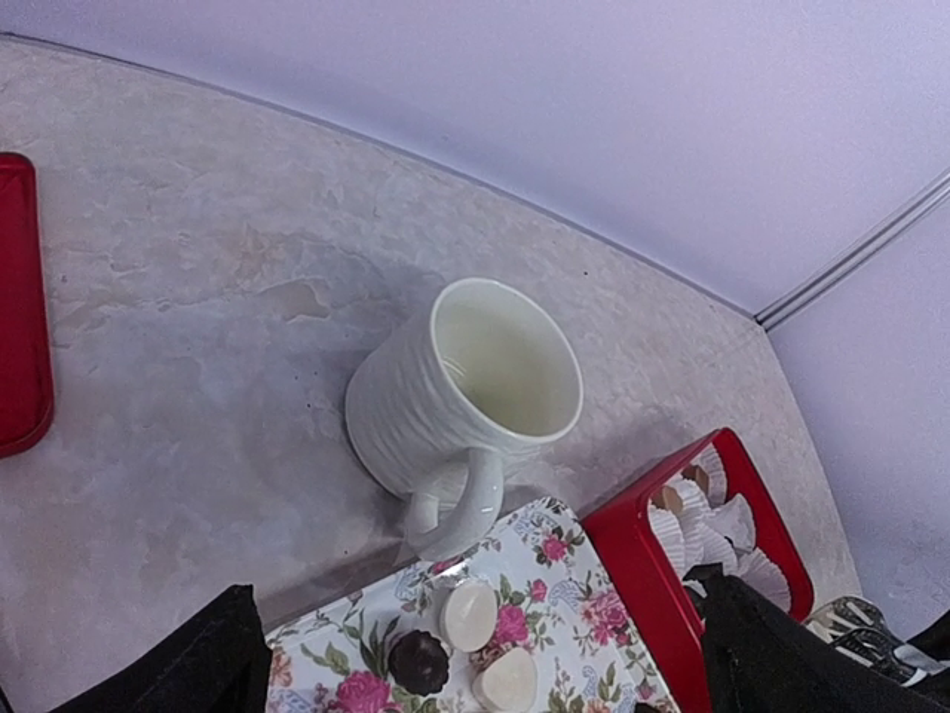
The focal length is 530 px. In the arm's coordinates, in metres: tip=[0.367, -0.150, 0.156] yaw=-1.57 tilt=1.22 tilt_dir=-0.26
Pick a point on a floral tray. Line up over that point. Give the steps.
Floral tray: at (561, 609)
Going straight down, the gripper lands at: (291, 658)
Gap right in the image ≈ 0.155 m
Gap up in the image ≈ 0.041 m
Image right, in the arm's axes = (cos(yaw), sin(yaw)) = (cos(-1.57), sin(-1.57)) = (0.001, -1.000)
Image up, in the arm's axes = (-sin(yaw), cos(yaw)) = (1.000, 0.001)
Move = gap right × image right + gap up × image up = 0.155 × (0.001, -1.000) + 0.041 × (1.000, 0.001) = (0.041, -0.155) m
Goal = tip + move = (0.367, -0.150) + (0.041, -0.155) = (0.408, -0.305) m
Distance to move = √(0.041² + (-0.155)²) = 0.160 m
Lined up before moving (within 0.02 m)? 0.160 ≥ 0.02, so no
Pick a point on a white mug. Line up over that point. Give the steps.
White mug: at (410, 422)
Going straight down, the gripper lands at: (291, 658)
Gap right in the image ≈ 0.026 m
Gap up in the image ≈ 0.102 m
Image right, in the arm's axes = (cos(yaw), sin(yaw)) = (cos(-1.57), sin(-1.57)) = (0.001, -1.000)
Image up, in the arm's axes = (-sin(yaw), cos(yaw)) = (1.000, 0.001)
Move = gap right × image right + gap up × image up = 0.026 × (0.001, -1.000) + 0.102 × (1.000, 0.001) = (0.102, -0.026) m
Goal = tip + move = (0.367, -0.150) + (0.102, -0.026) = (0.469, -0.176) m
Distance to move = √(0.102² + (-0.026)²) = 0.105 m
Lined up before moving (within 0.02 m)? 0.105 ≥ 0.02, so no
